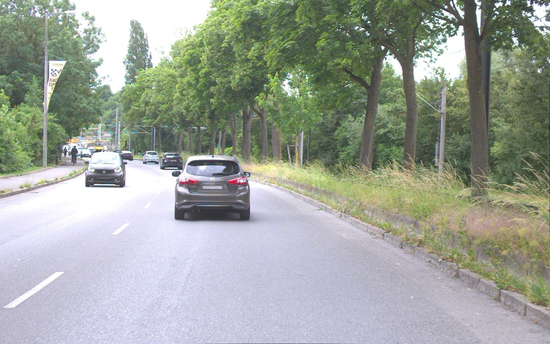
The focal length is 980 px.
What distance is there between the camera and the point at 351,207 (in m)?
24.8

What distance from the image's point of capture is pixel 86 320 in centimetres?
909

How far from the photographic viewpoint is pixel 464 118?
7097 cm

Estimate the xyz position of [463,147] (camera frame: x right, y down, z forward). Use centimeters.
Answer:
(1304, -146, 6728)

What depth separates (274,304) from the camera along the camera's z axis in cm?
1002

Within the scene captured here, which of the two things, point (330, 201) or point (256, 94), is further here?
point (256, 94)

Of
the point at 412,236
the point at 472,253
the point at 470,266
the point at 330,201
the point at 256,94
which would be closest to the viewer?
the point at 470,266

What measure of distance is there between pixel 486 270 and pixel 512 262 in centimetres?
42

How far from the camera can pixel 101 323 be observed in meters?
8.90

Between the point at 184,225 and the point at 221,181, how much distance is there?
156 centimetres

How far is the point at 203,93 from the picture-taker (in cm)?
7146

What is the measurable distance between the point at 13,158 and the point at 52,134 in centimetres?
2494

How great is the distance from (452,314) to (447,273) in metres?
3.42

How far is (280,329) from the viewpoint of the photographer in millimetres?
8865

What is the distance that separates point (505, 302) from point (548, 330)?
162 cm

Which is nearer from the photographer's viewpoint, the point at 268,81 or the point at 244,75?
the point at 244,75

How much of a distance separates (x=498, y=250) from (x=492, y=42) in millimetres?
11631

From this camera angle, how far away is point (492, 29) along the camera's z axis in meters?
23.1

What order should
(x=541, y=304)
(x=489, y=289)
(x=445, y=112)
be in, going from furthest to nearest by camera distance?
(x=445, y=112) > (x=489, y=289) > (x=541, y=304)

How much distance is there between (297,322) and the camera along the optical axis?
29.8 feet

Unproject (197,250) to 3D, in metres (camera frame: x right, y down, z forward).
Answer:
(-1.23, 1.30, 15.81)

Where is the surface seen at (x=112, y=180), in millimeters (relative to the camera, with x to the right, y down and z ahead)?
(-7160, 533, 43746)

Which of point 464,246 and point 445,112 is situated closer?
point 464,246
